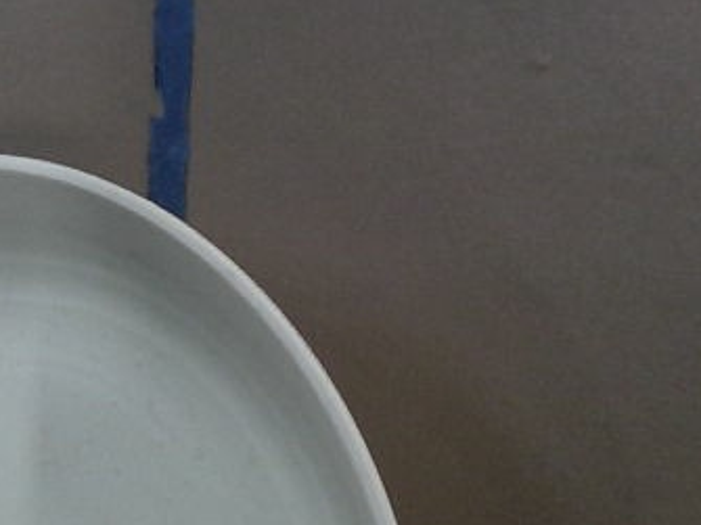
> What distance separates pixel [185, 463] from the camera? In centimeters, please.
19.6cm
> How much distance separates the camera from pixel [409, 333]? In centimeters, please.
18.8cm
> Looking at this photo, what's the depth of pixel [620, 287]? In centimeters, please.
17.7cm
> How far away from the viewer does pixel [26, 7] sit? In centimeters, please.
22.2cm
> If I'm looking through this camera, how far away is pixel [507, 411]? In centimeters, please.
18.1cm
